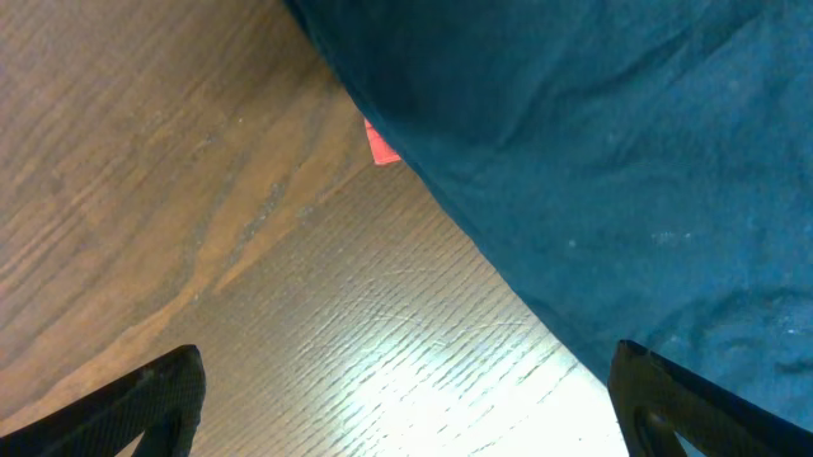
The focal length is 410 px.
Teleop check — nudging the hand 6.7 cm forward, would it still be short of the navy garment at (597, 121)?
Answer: yes
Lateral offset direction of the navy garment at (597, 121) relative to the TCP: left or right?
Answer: right
